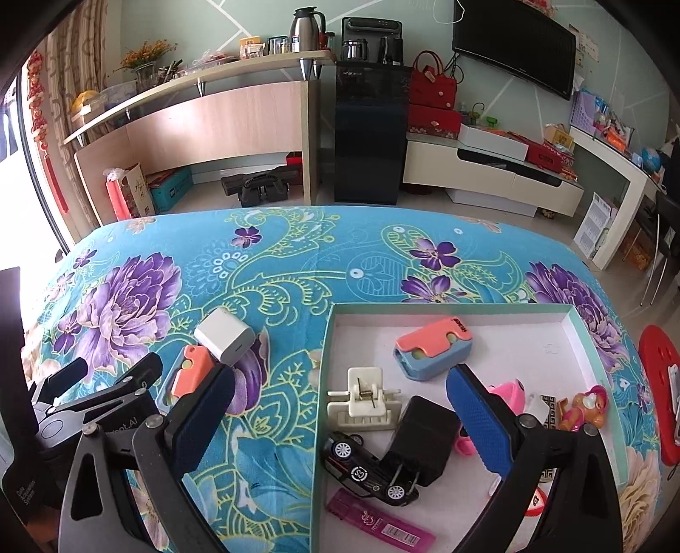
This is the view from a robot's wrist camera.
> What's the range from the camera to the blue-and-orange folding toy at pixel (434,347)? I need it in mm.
About 204 millimeters.
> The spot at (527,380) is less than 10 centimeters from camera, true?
No
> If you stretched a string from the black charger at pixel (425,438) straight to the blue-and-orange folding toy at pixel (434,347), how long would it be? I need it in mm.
About 85 millimeters.
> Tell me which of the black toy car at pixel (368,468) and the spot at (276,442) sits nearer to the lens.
The nearer one is the black toy car at pixel (368,468).
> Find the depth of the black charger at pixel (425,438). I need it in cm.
The depth is 13.7 centimeters.
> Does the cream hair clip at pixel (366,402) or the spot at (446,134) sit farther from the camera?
It would be the spot at (446,134).
